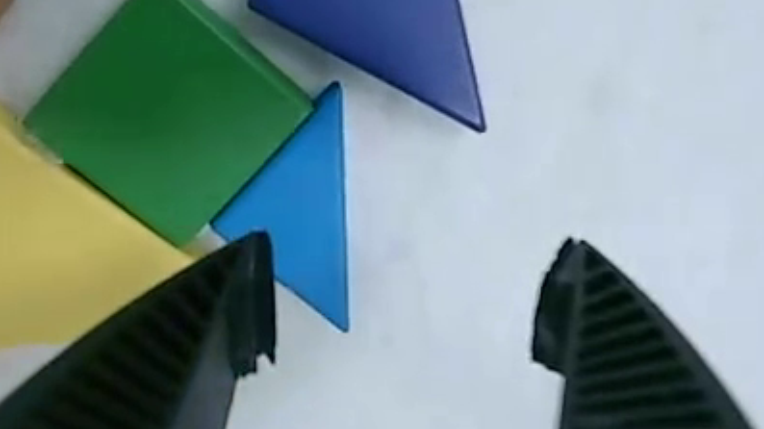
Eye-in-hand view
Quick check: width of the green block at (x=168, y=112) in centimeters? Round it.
about 4 cm
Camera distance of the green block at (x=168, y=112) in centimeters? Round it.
about 15 cm
